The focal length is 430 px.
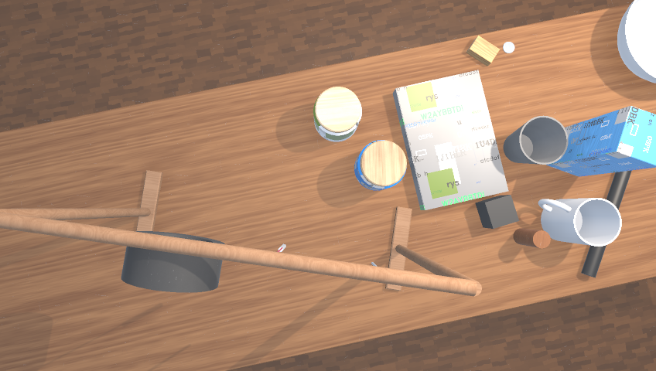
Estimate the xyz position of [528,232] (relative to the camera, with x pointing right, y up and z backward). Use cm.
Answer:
(36.9, -8.6, -78.6)

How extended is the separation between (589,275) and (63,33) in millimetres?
1771

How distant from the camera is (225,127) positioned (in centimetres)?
84.3

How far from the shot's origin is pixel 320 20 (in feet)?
5.088

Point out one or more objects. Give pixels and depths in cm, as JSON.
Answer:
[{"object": "cylinder", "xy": [531, 237], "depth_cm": 76.5}, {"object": "book", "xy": [449, 140], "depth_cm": 81.2}, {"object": "box", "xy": [610, 144], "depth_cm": 66.4}]

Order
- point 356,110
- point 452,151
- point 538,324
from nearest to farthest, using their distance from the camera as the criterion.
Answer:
point 356,110 < point 452,151 < point 538,324

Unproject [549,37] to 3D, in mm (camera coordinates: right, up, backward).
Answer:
(447, 299, -861)

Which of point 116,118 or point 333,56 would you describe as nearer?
point 116,118

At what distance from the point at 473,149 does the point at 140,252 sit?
2.025ft

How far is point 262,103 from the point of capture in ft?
2.777

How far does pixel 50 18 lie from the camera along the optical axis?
5.045 feet

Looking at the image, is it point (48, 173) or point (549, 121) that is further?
point (48, 173)

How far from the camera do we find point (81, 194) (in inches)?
32.76

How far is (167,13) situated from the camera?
154.4 centimetres

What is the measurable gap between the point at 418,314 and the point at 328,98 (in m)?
0.446

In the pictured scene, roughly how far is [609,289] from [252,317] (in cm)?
134.2

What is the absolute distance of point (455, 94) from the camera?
32.15 inches

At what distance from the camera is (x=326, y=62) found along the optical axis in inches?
60.75
